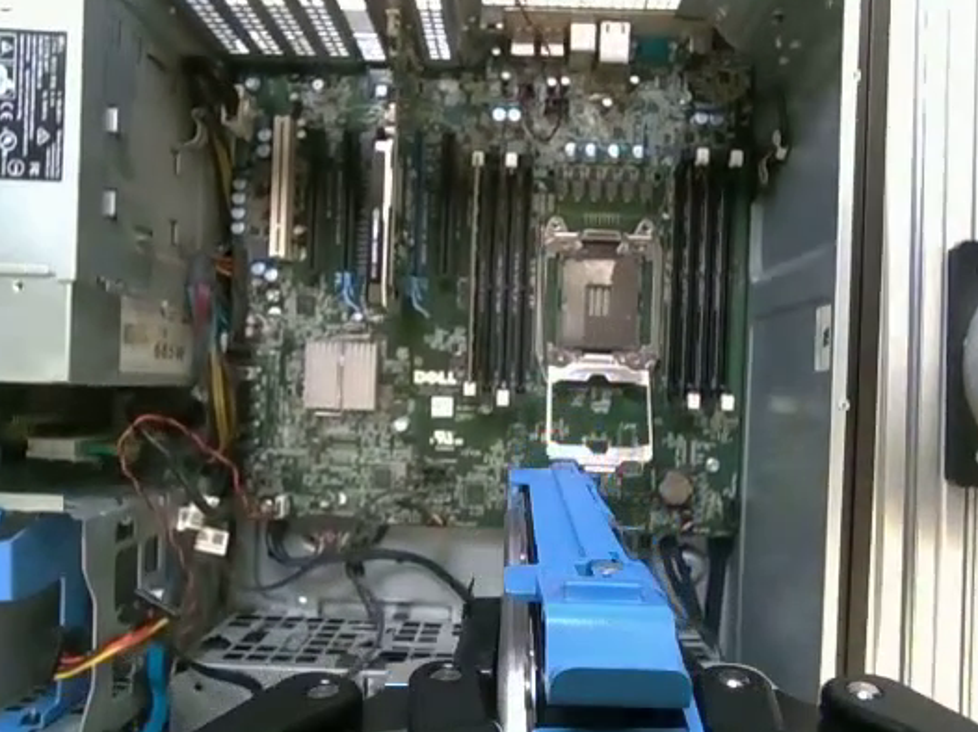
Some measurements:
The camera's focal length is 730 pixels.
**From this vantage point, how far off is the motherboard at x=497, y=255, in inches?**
That's 17.9 in.

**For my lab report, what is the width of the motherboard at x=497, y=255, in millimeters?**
About 314 mm.

